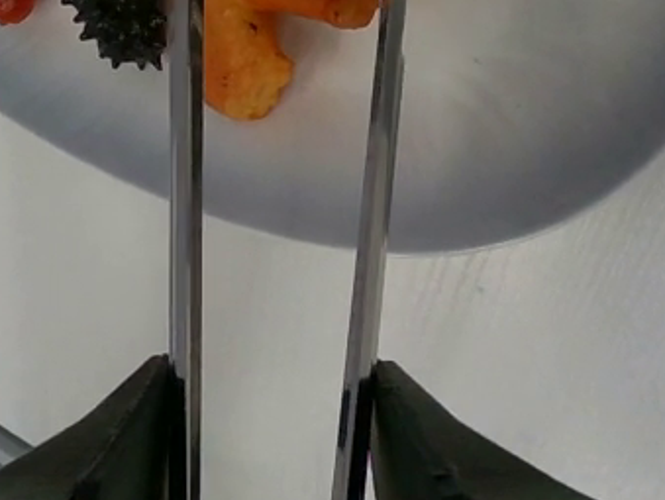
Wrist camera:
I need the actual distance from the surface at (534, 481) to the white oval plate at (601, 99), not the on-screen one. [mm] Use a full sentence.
distance from the surface at (534, 481) to the white oval plate at (601, 99) is roughly 116 mm

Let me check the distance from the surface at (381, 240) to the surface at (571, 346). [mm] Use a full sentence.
In the real scene, the surface at (381, 240) and the surface at (571, 346) are separated by 70 mm, point to point.

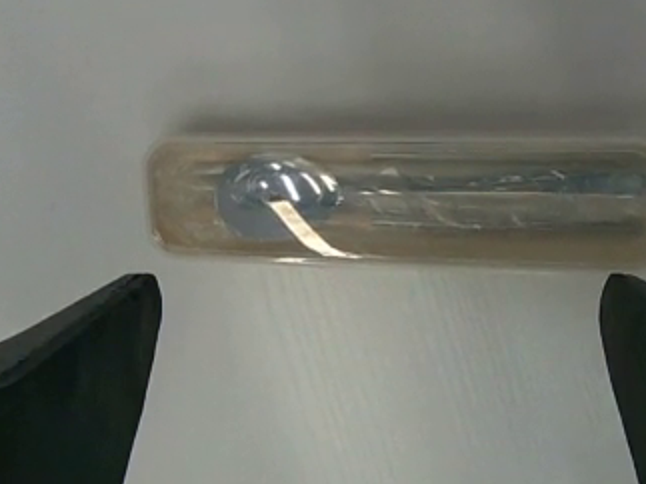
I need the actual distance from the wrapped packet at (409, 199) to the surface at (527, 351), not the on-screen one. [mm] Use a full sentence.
distance from the wrapped packet at (409, 199) to the surface at (527, 351) is roughly 79 mm

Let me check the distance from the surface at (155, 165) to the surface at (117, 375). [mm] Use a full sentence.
In the real scene, the surface at (155, 165) and the surface at (117, 375) are separated by 199 mm, point to point.

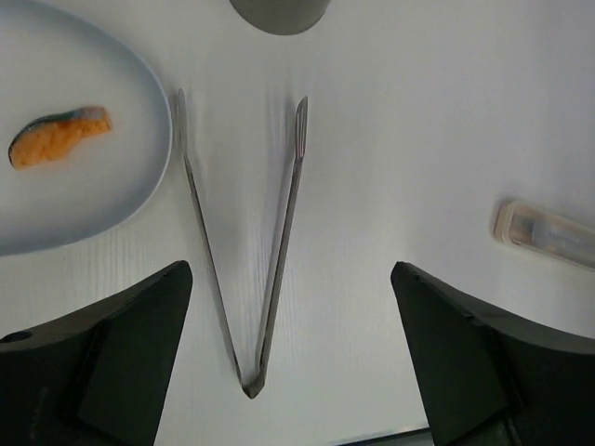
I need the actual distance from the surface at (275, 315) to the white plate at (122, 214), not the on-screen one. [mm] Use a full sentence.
distance from the surface at (275, 315) to the white plate at (122, 214) is roughly 161 mm

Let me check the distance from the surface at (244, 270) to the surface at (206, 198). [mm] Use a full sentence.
In the real scene, the surface at (244, 270) and the surface at (206, 198) are separated by 75 mm, point to point.

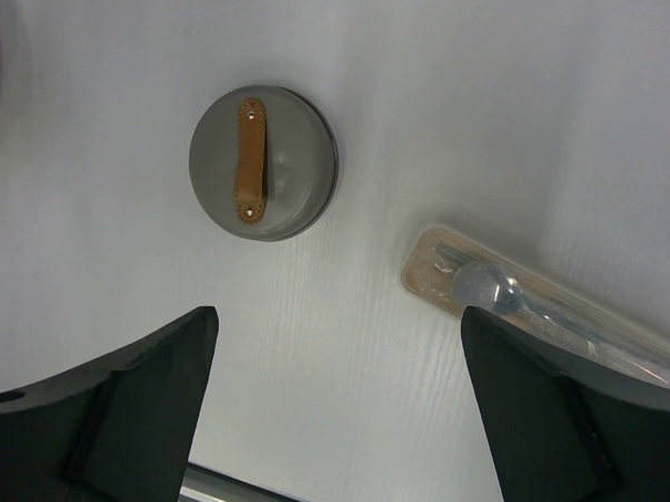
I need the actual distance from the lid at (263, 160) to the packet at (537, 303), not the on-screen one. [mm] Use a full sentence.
distance from the lid at (263, 160) to the packet at (537, 303) is roughly 197 mm

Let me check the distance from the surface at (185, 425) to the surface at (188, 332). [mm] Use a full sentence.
In the real scene, the surface at (185, 425) and the surface at (188, 332) are separated by 26 mm, point to point.

